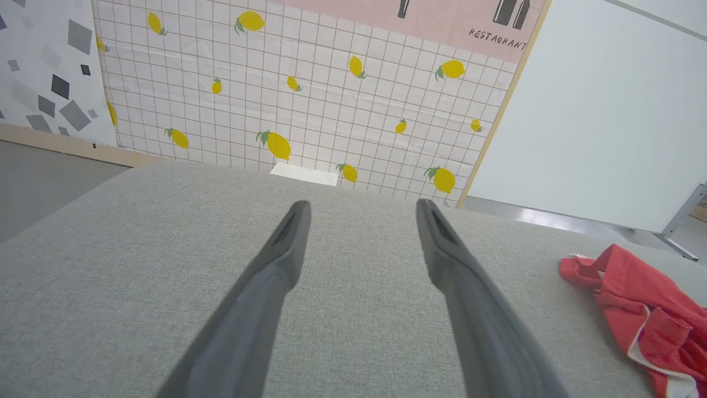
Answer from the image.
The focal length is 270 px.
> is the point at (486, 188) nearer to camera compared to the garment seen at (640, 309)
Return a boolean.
False
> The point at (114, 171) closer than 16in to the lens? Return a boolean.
False
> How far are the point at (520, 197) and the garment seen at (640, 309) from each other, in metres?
1.043m.
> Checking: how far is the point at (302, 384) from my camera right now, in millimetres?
180mm.
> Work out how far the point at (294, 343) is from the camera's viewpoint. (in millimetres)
203mm.
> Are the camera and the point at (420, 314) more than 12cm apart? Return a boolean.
True
